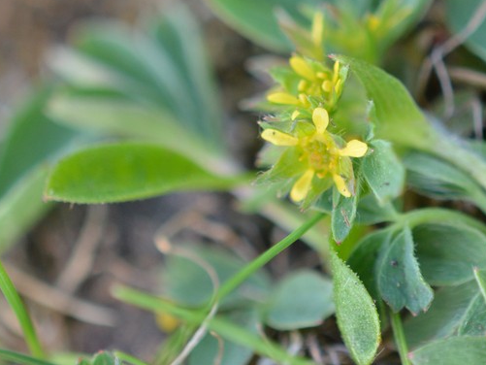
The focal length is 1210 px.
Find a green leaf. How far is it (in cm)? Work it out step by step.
Location: (128, 174)
Endpoints: (48, 176), (231, 178)
Size in the image = sqrt((231 - 48)^2 + (178 - 176)^2) = 183 px
Physical size ≈ 1.3 cm
Distance = focal length * physical size / size in the image = 1210 * 1.3 / 183 = 8.6 cm
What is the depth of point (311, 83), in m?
0.08
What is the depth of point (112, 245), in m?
0.10
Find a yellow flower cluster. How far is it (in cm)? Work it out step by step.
Location: (309, 127)
Endpoints: (315, 15), (315, 197)
Size in the image = 197 - 15 = 182 px
Physical size ≈ 1.1 cm
Distance = focal length * physical size / size in the image = 1210 * 1.1 / 182 = 7.3 cm
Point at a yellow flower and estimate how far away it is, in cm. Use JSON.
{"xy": [316, 156], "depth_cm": 7.6}
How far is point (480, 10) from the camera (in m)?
0.09
